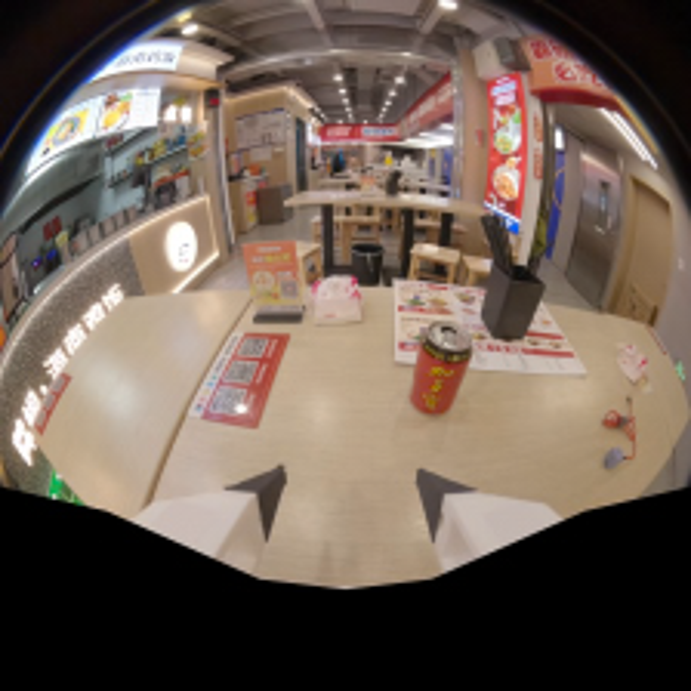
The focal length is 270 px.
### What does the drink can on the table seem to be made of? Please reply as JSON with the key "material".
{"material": "metal"}

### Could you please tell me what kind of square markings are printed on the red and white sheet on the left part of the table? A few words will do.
Black-and-white QR codes

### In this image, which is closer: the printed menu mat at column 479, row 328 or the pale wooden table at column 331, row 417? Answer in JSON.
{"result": "pale wooden table"}

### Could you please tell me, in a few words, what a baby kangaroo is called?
A joey

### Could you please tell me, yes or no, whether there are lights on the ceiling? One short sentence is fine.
Yes, there are lights on the ceiling.

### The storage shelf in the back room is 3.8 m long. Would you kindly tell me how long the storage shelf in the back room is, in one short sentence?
The storage shelf in the back room is 3.8 m long.

